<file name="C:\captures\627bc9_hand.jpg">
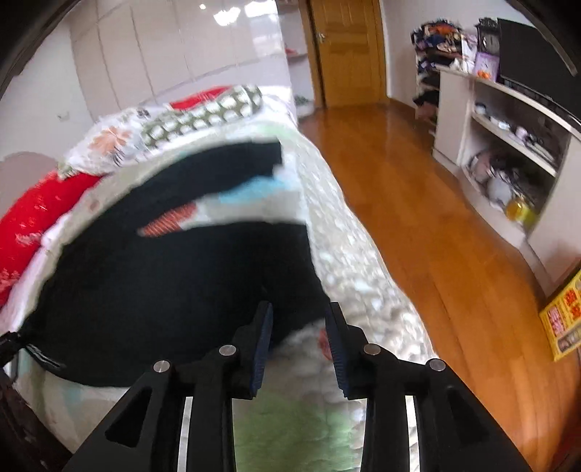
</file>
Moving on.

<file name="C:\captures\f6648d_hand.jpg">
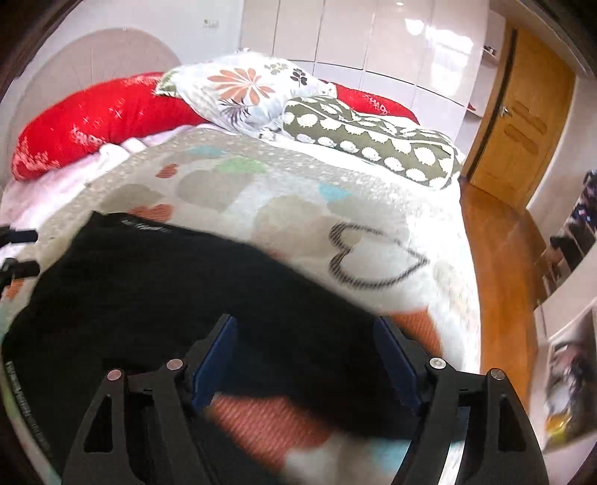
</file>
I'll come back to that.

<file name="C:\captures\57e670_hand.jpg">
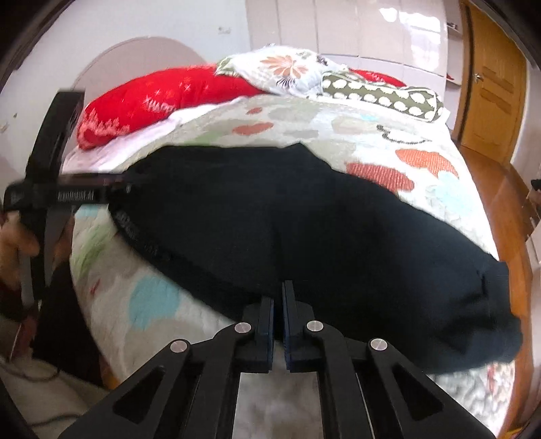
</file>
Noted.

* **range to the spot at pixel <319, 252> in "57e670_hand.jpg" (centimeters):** 15.5
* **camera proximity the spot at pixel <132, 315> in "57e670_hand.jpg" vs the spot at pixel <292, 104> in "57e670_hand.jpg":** spot at pixel <132, 315> in "57e670_hand.jpg"
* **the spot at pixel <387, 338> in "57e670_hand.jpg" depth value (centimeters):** 10.7
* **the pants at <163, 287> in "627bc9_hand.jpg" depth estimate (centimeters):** 18.5
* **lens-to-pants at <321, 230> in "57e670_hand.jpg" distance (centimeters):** 16.9
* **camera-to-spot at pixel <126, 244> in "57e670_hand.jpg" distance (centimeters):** 19.9
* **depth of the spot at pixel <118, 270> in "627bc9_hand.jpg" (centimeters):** 20.8
